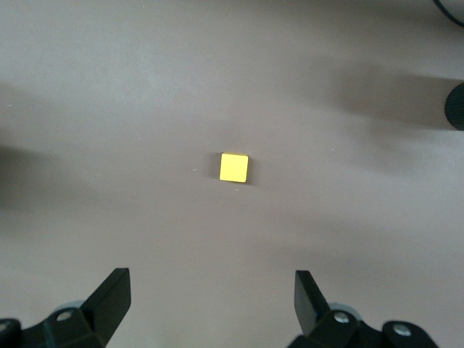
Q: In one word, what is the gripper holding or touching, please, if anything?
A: Nothing
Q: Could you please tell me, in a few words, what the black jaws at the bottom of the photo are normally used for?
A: Gripping and picking up objects.
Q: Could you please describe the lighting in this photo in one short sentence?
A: The lighting is soft and somewhat dim, with shadows falling across the surface.
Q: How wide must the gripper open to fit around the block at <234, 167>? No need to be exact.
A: 5 centimetres
